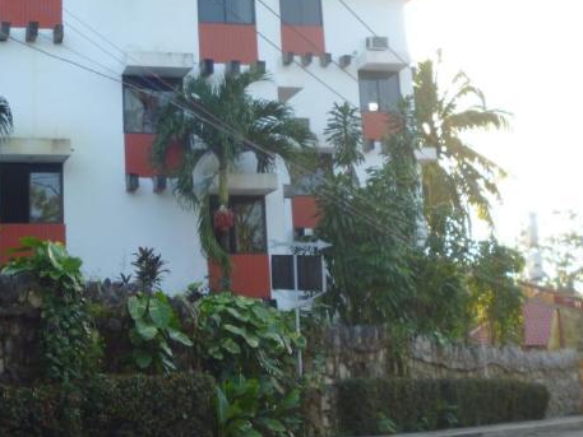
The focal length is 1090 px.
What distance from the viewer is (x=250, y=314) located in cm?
1746

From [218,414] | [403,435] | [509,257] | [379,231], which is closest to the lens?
[218,414]

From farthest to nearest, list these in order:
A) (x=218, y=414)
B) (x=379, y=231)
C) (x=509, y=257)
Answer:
(x=509, y=257)
(x=379, y=231)
(x=218, y=414)

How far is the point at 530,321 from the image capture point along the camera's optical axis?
47925mm

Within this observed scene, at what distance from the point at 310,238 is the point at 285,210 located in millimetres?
4797

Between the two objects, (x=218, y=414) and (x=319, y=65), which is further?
(x=319, y=65)

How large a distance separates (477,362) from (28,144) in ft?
40.7

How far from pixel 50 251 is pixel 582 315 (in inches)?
1207

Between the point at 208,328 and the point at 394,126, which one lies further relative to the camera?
the point at 394,126

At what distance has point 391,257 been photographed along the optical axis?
2466cm

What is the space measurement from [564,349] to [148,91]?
1700 cm

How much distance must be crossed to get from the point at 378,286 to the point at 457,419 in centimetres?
332

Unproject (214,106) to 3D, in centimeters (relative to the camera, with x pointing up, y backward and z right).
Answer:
(273, -2647, -185)

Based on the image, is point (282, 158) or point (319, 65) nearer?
point (282, 158)

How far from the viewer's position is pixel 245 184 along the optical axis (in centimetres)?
2839

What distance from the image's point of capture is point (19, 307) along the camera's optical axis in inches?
515

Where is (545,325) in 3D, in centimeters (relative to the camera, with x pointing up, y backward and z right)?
(-436, -4700, 1034)

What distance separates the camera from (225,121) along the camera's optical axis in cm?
2640

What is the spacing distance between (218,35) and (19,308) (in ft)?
57.8

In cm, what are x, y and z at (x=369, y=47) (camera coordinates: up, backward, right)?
(531, -3417, 240)

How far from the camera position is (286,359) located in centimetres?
1851

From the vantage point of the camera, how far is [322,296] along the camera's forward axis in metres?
25.6

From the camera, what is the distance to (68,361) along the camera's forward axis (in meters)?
13.1
